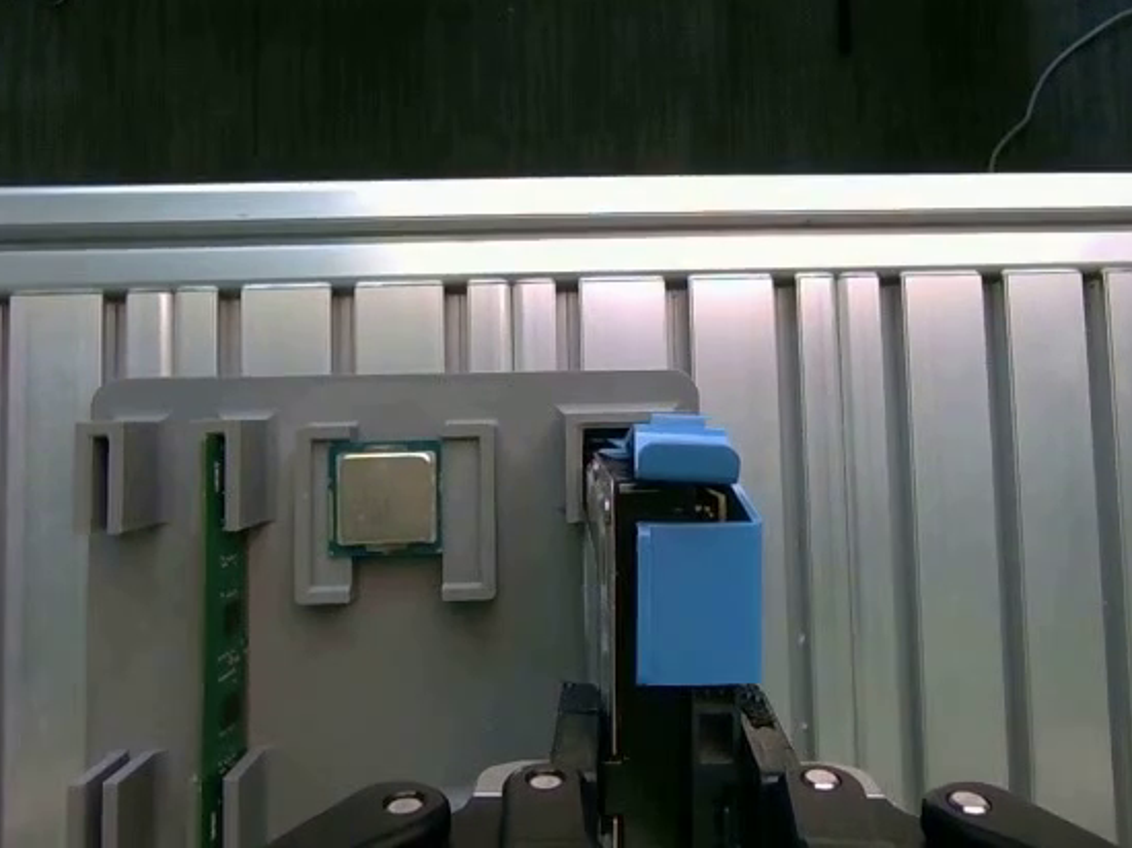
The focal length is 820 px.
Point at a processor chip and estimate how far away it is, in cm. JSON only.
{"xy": [381, 486], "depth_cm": 26.2}
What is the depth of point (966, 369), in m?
0.300
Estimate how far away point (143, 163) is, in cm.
107.1
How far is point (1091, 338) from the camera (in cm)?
30.8
